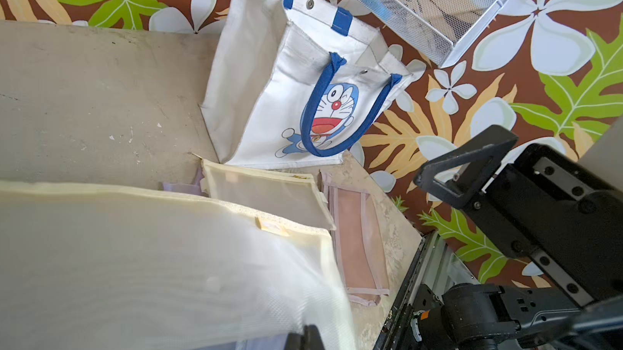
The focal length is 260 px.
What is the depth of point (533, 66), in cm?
47.9
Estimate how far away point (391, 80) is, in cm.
42.7
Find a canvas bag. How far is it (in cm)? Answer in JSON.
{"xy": [308, 72], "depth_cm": 34.7}
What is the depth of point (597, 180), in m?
0.158
